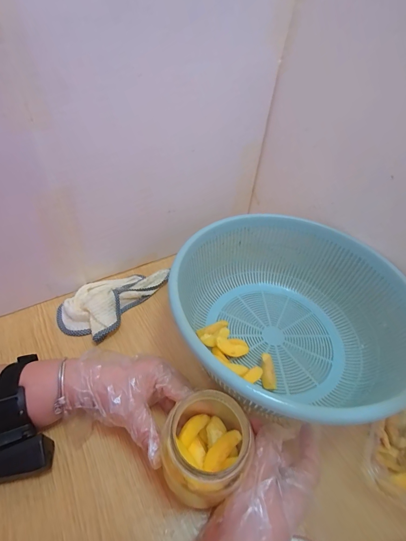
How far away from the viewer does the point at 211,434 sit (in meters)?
0.307

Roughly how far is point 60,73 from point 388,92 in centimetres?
51.8

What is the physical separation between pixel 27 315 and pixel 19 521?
0.260 m

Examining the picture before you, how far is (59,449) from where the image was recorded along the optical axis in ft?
1.041

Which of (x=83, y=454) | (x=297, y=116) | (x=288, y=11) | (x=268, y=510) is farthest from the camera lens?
(x=297, y=116)

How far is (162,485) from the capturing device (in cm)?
30.5

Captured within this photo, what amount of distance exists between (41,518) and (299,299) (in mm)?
442

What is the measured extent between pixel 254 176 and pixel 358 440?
0.447 meters

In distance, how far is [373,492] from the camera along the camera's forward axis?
30.9cm

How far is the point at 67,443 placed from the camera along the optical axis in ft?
1.054

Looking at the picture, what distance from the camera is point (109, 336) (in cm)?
42.5

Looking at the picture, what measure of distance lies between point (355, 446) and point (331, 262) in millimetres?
261

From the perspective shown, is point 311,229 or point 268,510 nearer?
point 268,510

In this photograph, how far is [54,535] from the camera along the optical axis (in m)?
0.270

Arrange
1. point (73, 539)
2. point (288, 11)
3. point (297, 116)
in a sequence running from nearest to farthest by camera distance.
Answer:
point (73, 539) < point (288, 11) < point (297, 116)

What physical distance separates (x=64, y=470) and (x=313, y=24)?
2.169 ft

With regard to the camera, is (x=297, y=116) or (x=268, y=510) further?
(x=297, y=116)

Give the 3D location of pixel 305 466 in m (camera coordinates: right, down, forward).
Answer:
(0.099, 0.189, 0.273)

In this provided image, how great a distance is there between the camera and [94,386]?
303mm

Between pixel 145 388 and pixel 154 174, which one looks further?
pixel 154 174

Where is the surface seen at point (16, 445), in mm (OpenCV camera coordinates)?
(-189, 177, 287)

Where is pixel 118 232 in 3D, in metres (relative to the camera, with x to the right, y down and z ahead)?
(-0.140, -0.062, 0.468)

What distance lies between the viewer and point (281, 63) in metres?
0.433
